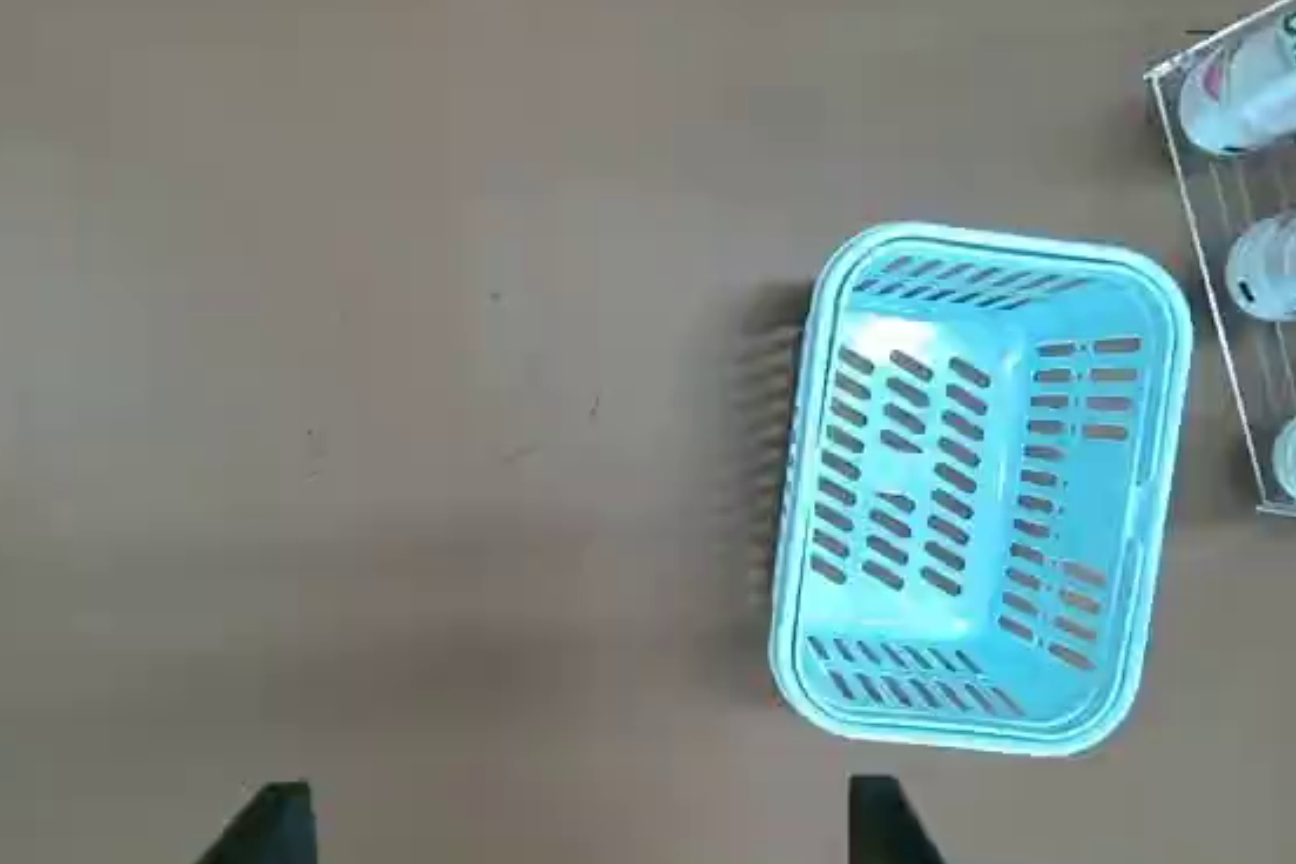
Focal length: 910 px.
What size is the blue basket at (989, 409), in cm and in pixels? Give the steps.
True size ≈ 27.4 cm
Edges: (948, 746), (1010, 235)
Size in the image = sqrt((1010 - 948)^2 + (746 - 235)^2) = 515 px
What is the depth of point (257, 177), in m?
0.602
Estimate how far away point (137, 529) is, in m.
0.616
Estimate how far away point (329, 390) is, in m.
0.613
